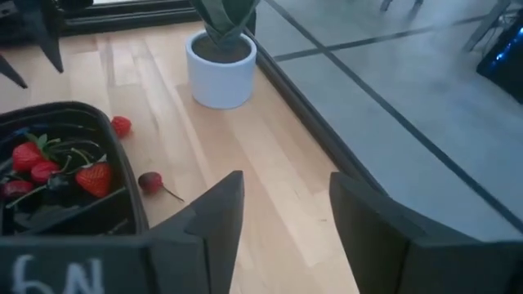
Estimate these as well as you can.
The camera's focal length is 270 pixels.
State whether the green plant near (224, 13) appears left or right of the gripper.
left
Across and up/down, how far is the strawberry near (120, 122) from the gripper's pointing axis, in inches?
left 7.4 in; down 1.3 in
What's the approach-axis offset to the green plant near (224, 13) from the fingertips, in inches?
about 8.9 in
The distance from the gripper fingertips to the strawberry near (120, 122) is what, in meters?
about 0.296 m
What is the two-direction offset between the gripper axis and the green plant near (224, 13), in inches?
left 2.0 in; up 3.5 in
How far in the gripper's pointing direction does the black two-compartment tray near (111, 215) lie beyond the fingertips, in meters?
about 0.116 m
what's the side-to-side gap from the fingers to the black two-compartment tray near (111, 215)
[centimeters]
left 15.3 cm
